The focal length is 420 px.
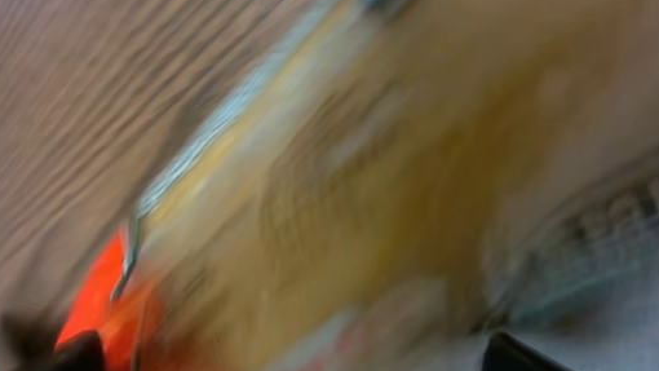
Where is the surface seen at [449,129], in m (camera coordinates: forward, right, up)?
(0.099, 0.027, 0.013)

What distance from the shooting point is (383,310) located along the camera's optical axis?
0.115m

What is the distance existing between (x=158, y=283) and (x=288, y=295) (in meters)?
0.045

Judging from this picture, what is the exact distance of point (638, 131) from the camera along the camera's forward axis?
0.087 metres

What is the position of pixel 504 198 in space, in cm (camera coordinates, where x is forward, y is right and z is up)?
(9.8, 3.9, -0.3)

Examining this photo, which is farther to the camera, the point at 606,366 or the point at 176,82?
the point at 176,82

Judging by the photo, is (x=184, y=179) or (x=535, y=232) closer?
(x=535, y=232)

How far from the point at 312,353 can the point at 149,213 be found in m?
0.069

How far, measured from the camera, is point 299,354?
122 millimetres

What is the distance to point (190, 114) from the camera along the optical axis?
121 millimetres

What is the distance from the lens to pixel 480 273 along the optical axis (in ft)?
0.341

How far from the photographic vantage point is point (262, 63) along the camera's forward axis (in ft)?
0.361

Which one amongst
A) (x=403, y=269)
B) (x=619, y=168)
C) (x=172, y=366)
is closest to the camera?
(x=619, y=168)

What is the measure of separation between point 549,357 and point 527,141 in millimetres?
52

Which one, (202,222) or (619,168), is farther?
(202,222)

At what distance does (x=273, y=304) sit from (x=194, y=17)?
8.4cm

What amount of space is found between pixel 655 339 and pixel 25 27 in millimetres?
199

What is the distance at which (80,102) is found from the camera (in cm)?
13.5

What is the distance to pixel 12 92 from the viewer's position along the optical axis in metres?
0.146

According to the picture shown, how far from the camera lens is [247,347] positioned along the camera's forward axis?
0.409 ft

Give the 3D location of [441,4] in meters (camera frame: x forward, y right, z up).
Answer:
(0.093, 0.024, 0.039)

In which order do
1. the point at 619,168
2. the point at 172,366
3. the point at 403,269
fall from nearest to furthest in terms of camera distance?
the point at 619,168, the point at 403,269, the point at 172,366

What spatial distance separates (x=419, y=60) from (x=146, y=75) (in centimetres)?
8.0
